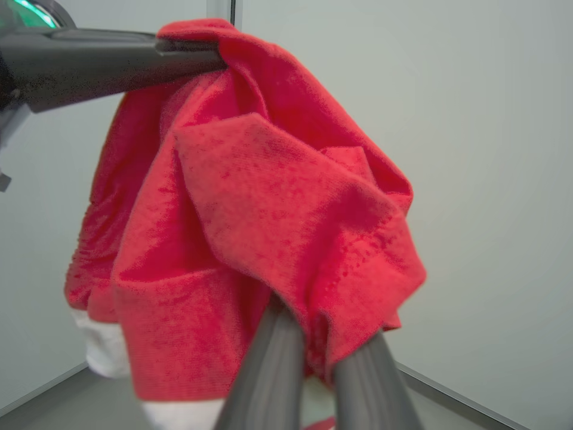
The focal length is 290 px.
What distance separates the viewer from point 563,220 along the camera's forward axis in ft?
1.522

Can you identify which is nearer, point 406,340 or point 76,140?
point 76,140

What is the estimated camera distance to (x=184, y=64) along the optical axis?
0.119m

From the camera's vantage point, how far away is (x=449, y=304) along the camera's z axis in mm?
614

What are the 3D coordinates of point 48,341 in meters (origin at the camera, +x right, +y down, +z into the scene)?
(-0.451, 0.240, 0.554)

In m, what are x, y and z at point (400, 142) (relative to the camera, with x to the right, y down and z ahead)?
(0.241, -0.154, 0.610)

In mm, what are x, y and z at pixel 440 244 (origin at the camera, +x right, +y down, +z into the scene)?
(333, 62, 603)

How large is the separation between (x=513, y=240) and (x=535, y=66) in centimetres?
29.8

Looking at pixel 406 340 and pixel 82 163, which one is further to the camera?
pixel 406 340

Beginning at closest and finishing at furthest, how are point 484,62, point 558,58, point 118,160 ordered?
point 118,160, point 558,58, point 484,62

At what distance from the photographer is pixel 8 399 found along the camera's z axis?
0.513 metres

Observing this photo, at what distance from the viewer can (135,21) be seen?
0.553 metres

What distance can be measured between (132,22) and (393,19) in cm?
47.1

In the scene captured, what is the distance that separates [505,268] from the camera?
21.02 inches

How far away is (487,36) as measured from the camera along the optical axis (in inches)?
18.34

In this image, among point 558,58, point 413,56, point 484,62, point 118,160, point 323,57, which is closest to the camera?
point 118,160

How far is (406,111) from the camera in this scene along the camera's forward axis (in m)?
0.584

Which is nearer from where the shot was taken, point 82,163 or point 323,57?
point 82,163

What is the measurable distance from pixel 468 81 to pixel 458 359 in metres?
0.590

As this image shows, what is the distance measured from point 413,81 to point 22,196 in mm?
702

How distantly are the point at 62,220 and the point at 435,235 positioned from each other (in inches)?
28.32

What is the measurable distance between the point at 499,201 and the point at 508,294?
18.9cm

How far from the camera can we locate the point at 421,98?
1.838 ft
